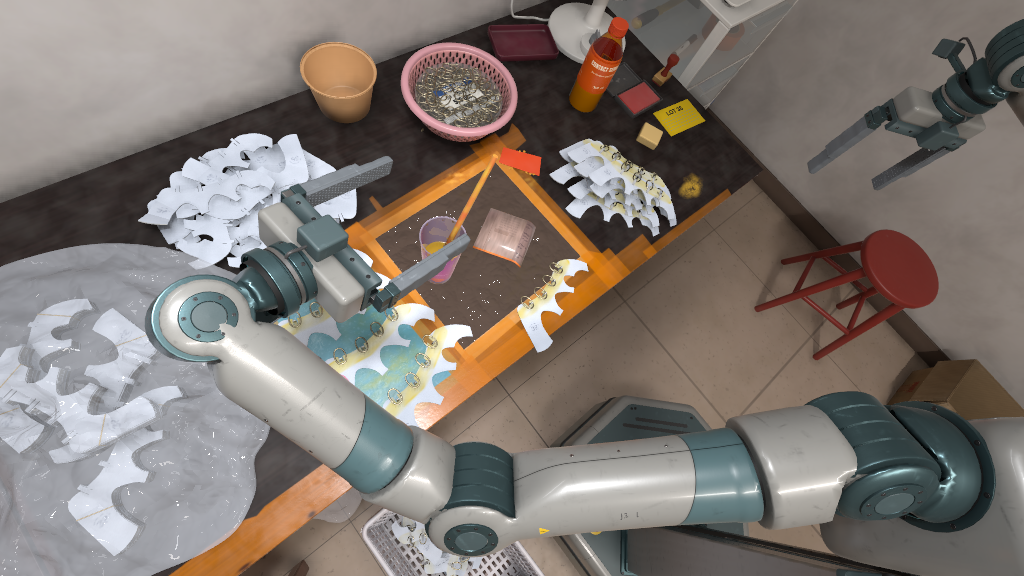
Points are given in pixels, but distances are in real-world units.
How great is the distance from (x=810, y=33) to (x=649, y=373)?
4.643 feet

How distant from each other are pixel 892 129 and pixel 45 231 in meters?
1.338

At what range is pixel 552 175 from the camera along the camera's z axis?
0.959 m

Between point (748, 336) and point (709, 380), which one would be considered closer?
point (709, 380)

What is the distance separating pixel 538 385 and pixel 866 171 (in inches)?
61.41

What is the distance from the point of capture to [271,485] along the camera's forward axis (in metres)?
0.659

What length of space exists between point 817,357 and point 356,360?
188.2 cm

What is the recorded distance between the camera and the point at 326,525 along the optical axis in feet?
4.195

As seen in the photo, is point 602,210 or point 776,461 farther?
point 602,210

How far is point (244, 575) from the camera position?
3.930 ft

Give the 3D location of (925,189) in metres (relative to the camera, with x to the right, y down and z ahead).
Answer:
(1.538, -0.366, 1.661)

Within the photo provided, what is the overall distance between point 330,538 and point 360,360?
0.830m

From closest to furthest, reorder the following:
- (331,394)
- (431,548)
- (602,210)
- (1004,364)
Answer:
(331,394) → (602,210) → (431,548) → (1004,364)

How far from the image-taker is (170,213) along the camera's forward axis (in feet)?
2.475

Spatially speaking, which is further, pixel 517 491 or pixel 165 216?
pixel 165 216

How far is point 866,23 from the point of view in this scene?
1.543 m

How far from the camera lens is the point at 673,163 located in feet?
3.512

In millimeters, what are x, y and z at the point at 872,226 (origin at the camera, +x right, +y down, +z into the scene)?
(1507, -257, 1867)

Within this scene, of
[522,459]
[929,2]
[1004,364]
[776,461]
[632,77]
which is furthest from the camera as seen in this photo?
[1004,364]

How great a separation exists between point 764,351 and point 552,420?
37.66 inches

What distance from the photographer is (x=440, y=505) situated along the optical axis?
1.516 ft

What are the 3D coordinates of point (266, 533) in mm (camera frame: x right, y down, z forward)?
(-350, 350, 637)

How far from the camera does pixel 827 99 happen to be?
1.751 meters
